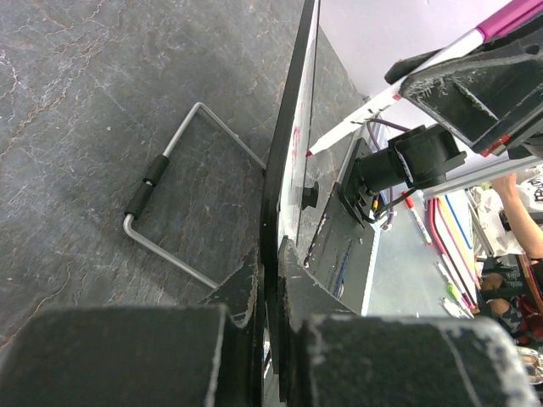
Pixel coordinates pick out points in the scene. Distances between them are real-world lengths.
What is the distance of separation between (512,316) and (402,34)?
13.164 ft

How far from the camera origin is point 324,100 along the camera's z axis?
56.8cm

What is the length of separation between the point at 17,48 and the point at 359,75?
2.177ft

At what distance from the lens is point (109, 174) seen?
0.227m

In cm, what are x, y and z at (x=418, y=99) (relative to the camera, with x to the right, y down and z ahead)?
(9.0, -6.6, 20.9)

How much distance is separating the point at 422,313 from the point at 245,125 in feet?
1.568

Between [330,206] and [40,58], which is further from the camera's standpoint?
[330,206]

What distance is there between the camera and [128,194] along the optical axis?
0.233m

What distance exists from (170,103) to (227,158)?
0.237 ft

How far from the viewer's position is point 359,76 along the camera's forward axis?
741mm

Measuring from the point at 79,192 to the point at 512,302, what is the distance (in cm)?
437.5

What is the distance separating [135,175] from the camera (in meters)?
0.242

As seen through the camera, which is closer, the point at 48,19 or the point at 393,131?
the point at 48,19

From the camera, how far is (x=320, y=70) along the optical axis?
0.598 meters

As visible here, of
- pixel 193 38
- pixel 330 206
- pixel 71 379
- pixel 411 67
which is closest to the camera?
pixel 71 379

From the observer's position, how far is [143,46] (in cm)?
28.8

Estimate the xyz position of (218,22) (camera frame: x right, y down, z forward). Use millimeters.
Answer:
(-69, -216, 393)

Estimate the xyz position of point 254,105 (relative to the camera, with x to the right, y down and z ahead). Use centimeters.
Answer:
(-2.7, -11.7, 39.4)

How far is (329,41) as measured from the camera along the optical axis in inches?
28.09

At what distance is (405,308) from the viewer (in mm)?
553

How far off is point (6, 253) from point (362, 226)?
17.04 inches

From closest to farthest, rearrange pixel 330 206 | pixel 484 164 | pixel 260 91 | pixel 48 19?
pixel 48 19, pixel 260 91, pixel 330 206, pixel 484 164
